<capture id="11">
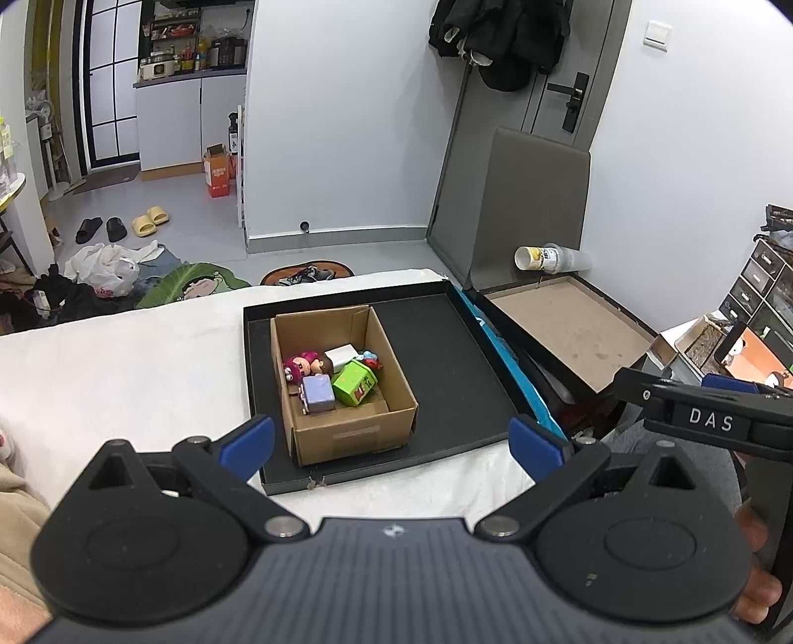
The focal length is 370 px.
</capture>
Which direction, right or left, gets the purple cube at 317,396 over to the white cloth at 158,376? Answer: Left.
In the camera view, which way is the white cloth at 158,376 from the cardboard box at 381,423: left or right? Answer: Left.
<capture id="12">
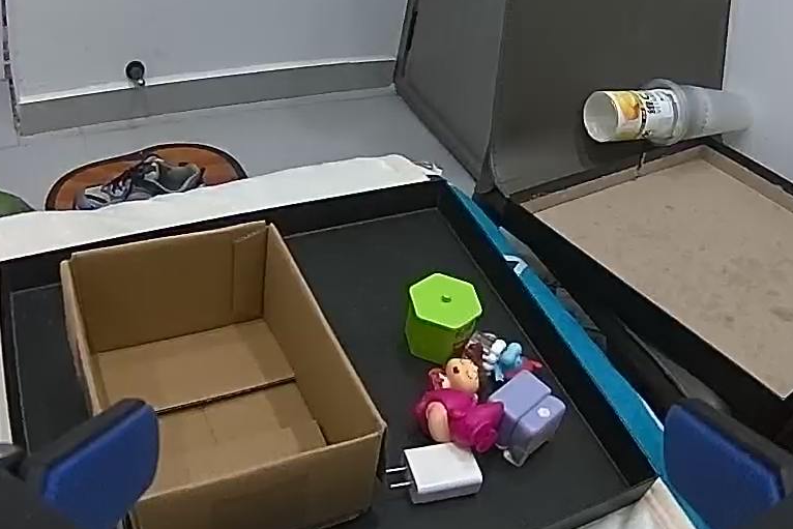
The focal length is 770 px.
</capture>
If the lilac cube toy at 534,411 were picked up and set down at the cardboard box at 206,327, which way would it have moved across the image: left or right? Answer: Left.
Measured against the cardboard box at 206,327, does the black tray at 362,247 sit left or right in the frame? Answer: Right.
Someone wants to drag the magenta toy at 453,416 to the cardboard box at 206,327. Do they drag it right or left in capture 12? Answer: Left.
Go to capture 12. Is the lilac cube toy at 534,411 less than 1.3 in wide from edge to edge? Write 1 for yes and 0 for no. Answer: 0
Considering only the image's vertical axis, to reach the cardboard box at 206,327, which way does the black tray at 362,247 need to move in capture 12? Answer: Down.
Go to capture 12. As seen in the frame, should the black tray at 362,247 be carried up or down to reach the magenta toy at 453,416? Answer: Down.
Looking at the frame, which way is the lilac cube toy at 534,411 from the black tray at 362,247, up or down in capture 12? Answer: Down.
